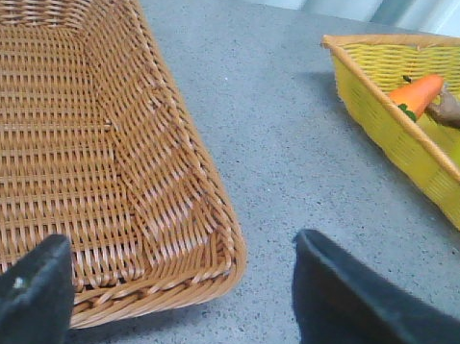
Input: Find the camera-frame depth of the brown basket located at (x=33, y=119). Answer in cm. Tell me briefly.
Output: Around 34.8 cm.
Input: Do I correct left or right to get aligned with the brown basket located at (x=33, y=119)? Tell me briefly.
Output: Left, I think.
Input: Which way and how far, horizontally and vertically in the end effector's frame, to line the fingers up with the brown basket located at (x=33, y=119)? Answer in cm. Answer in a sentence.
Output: It's 10.6 cm left and 2.7 cm down.
